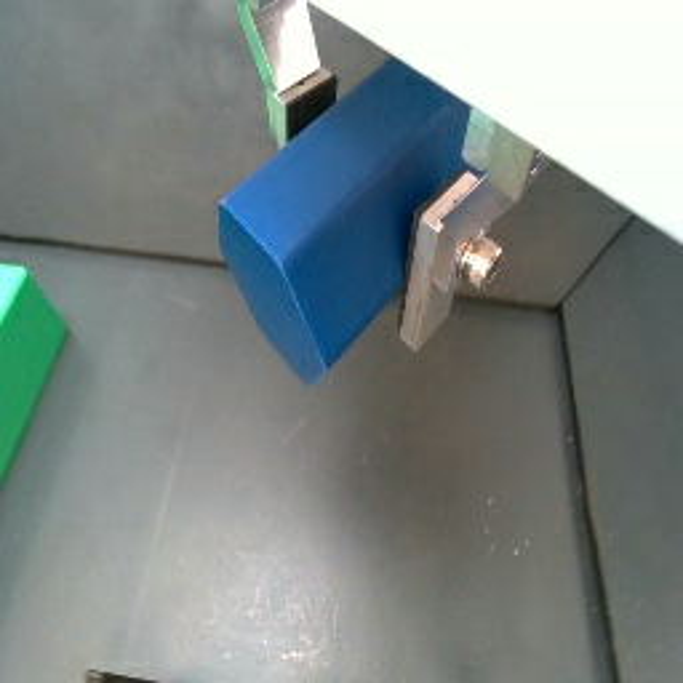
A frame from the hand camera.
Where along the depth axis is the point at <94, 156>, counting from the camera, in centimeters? 31.9 cm
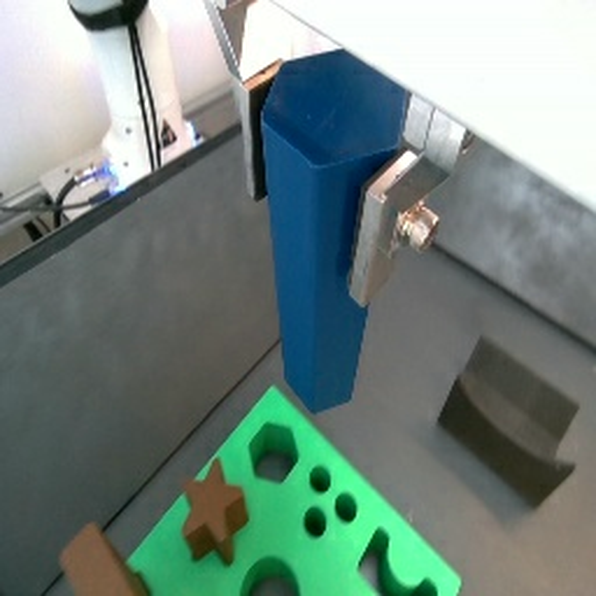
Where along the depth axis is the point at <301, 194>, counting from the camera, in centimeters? 13.3 cm
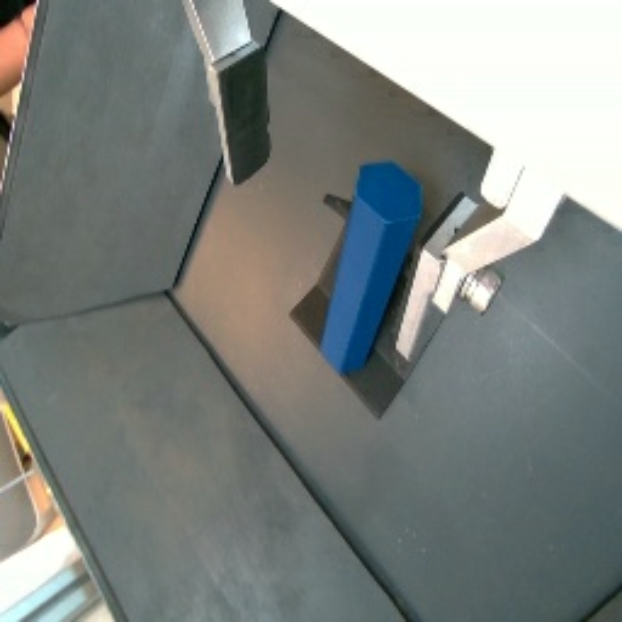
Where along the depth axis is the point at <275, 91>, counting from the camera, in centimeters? 42.3 cm
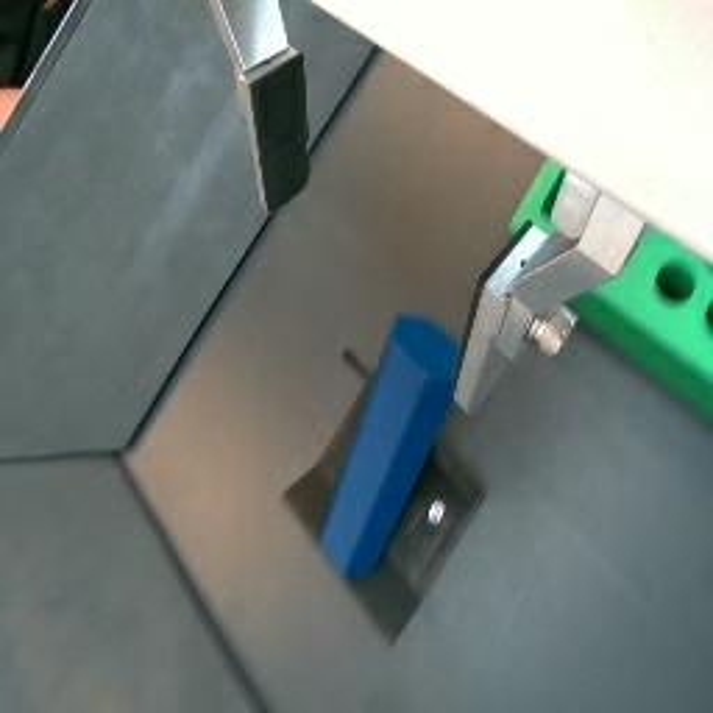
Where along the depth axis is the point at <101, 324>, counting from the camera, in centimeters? 42.4 cm
